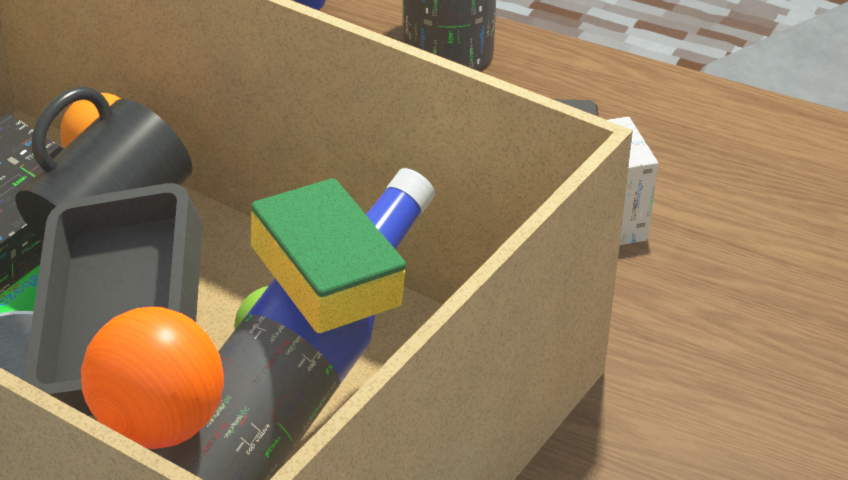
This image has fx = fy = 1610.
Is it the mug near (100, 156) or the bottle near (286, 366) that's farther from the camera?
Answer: The mug.
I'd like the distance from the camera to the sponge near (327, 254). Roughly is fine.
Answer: ~39 in.
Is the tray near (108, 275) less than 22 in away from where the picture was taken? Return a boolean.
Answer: False
